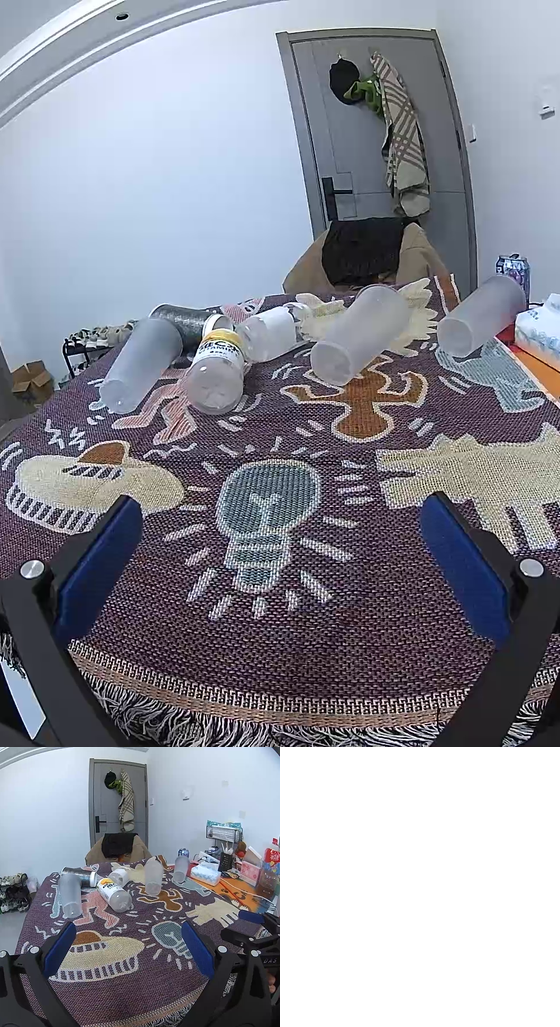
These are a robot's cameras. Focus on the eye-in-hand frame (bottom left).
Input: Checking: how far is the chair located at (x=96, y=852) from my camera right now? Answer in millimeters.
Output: 1129 mm.
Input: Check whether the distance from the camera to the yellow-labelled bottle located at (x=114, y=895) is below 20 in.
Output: Yes.
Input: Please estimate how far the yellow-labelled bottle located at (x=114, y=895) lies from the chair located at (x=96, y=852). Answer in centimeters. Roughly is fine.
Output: 91 cm.
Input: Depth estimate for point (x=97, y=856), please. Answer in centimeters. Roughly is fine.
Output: 114 cm.
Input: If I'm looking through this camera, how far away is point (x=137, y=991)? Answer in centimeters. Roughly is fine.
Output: 17 cm.
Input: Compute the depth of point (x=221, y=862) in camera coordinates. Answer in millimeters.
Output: 767 mm.
